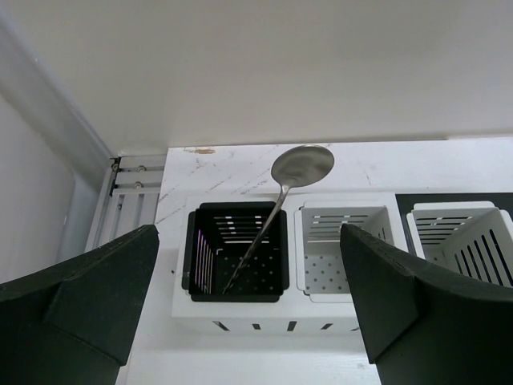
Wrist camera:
Prompt: Where along the depth axis is the silver spoon, counting from the camera? Roughly is fine.
Response: About 24 centimeters.

Prompt: Operator check: the silver spoon left or right of TCP?
Response: Right.

